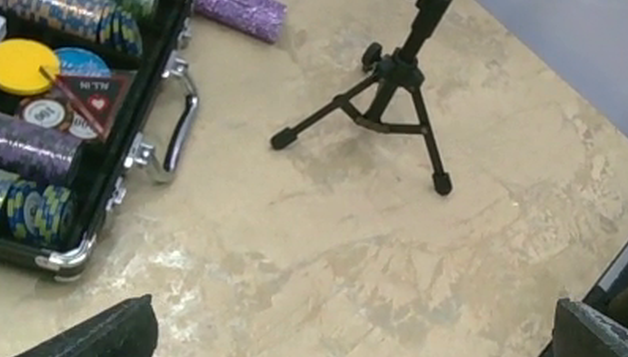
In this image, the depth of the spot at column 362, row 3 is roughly 76cm.
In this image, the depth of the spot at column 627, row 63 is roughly 76cm.
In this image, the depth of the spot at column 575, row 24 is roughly 79cm.
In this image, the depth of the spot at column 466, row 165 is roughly 65cm.
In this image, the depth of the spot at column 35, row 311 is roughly 44cm.
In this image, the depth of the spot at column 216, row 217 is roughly 53cm.
